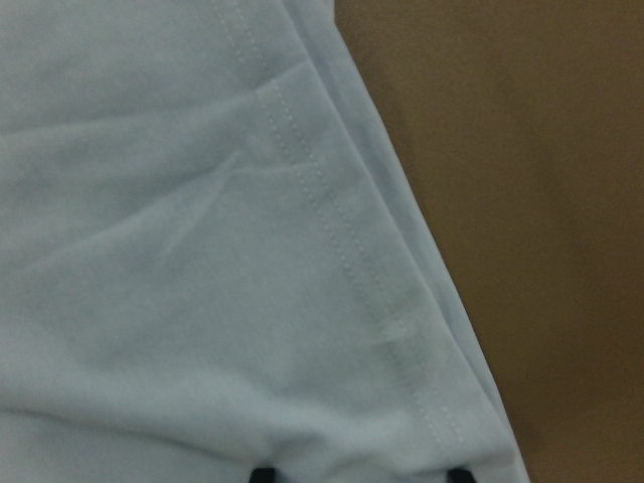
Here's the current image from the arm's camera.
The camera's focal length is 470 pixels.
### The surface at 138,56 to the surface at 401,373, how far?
0.132 metres

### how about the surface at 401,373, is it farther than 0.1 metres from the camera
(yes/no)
yes

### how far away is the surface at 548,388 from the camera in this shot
0.149 metres

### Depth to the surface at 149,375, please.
0.146 metres

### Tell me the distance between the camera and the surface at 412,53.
0.151 metres

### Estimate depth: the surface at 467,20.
0.152 metres

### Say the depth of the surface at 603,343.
0.150 metres

